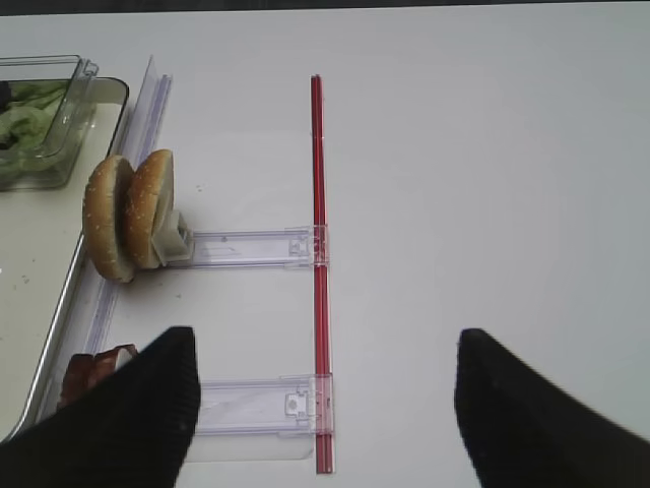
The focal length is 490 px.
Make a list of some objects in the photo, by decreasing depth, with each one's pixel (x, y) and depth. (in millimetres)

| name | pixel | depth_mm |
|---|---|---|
| clear plastic holder | [148, 111] | 507 |
| clear plastic container | [47, 107] | 477 |
| green lettuce | [27, 119] | 461 |
| metal tray | [44, 243] | 411 |
| clear plastic holder | [296, 247] | 409 |
| clear plastic holder | [299, 405] | 333 |
| red strip | [323, 442] | 319 |

